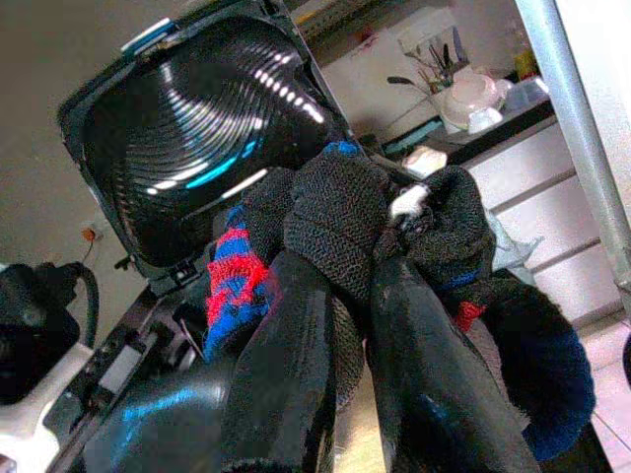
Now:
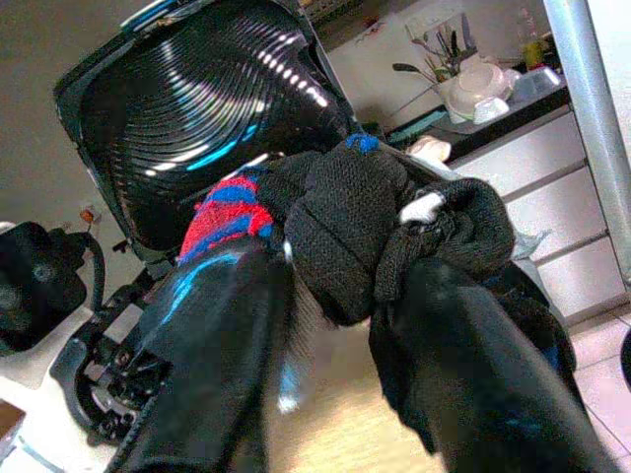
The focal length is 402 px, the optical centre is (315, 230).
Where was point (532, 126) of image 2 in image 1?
[527, 134]
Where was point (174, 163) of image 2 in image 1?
[174, 181]
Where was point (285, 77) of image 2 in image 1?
[281, 95]
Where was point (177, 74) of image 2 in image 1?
[177, 95]
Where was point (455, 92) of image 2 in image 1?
[448, 103]
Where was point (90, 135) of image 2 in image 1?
[92, 156]
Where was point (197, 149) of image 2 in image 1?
[197, 167]
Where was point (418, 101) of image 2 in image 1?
[413, 113]
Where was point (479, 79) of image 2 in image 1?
[472, 90]
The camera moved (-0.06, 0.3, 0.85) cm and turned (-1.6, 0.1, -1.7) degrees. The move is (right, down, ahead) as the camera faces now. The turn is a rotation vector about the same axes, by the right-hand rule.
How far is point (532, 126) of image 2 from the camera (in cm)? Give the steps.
Match in image 1: (527, 134)
Lens distortion: small
Without the rotation = (527, 134) rotated by (1.6, -0.1, 1.7) degrees = (530, 129)
Disparity in y = 129 - 126 = 3 px, too small to triangulate
Depth ≈ 61.9 cm
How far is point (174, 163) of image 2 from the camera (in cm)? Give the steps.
Match in image 1: (174, 181)
Lens distortion: small
Without the rotation = (174, 181) rotated by (1.6, -0.1, 1.7) degrees = (174, 165)
Disparity in y = 165 - 163 = 2 px, too small to triangulate
Depth ≈ 69.0 cm
